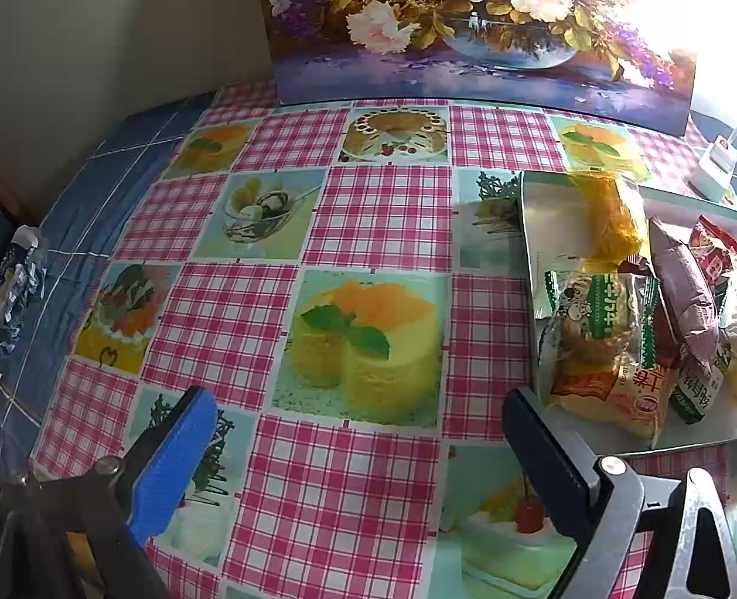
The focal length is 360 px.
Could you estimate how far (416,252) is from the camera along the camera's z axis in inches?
11.31

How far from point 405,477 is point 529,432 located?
0.454 feet

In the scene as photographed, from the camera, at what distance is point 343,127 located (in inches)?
15.42

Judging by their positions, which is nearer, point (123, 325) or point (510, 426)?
point (510, 426)

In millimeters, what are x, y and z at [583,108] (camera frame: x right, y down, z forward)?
(282, -244, 357)

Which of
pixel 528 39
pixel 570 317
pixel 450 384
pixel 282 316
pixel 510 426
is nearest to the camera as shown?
pixel 510 426

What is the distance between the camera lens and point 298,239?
312 millimetres

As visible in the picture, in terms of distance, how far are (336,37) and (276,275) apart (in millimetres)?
318

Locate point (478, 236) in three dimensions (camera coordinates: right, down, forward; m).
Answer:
(0.091, -0.052, 0.287)

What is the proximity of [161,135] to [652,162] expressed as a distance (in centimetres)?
71.4

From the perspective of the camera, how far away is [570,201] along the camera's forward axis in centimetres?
28.2

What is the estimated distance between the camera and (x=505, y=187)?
12.25 inches

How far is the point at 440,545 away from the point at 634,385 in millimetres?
150

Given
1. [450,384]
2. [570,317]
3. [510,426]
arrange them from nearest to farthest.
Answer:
[510,426] → [570,317] → [450,384]

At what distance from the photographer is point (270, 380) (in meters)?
0.25

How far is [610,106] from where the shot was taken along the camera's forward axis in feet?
1.12

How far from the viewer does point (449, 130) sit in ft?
1.19

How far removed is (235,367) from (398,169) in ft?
0.78

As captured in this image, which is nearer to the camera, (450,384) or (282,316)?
(450,384)

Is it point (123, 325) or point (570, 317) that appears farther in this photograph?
point (123, 325)

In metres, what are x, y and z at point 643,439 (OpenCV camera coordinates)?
(0.179, 0.092, 0.170)

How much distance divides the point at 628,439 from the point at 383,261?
232mm

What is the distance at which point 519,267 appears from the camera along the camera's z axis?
0.27 m
